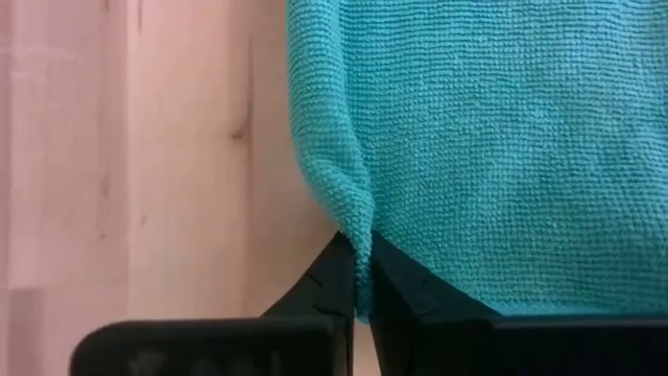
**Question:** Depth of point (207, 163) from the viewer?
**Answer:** Depth: 11.6 cm.

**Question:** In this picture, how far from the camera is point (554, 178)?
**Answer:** Roughly 10.6 cm.

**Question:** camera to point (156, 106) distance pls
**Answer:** It's about 11.8 cm away.

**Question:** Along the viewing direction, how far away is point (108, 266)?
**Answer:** 11.5 cm or so.

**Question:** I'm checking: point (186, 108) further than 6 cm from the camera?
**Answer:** Yes

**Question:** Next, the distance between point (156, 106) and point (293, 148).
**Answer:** I'd say 5.3 cm.

